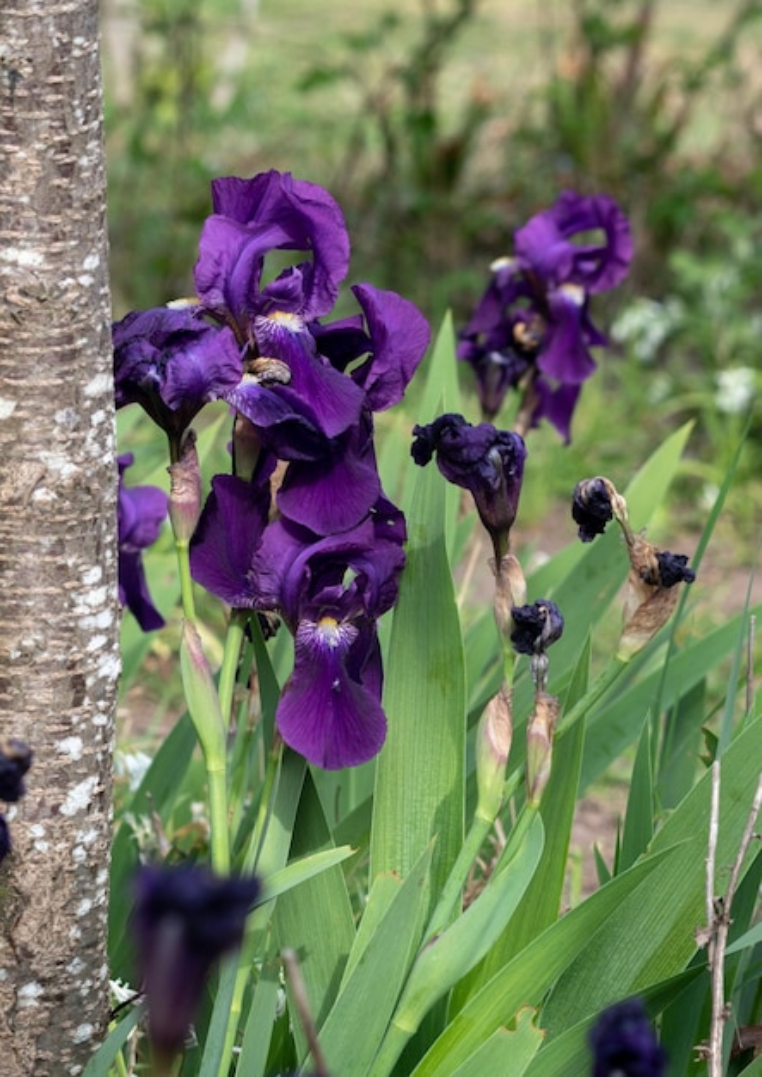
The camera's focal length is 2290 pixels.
is the iris petal near (329, 702) thinner than 6 cm across
Answer:
yes
how far between the iris petal near (329, 702) and the purple iris flower near (312, 611)
(Unit: centimetres)
Answer:
4.2 cm
Work out how far the green flower stem near (208, 738) is from the camera's viewpoint. (Unit: centimetres)
Answer:
100.1 cm
Need to know how long the purple iris flower near (312, 611) is before moving on. (Unit: centimetres)
Answer:
13.7 cm
how big is the iris petal near (329, 702) lengthwise
(Unit: centimetres)
Answer:
6.4 cm
the green flower stem near (208, 738) how wide
(Unit: centimetres)
Answer:
1.2 cm
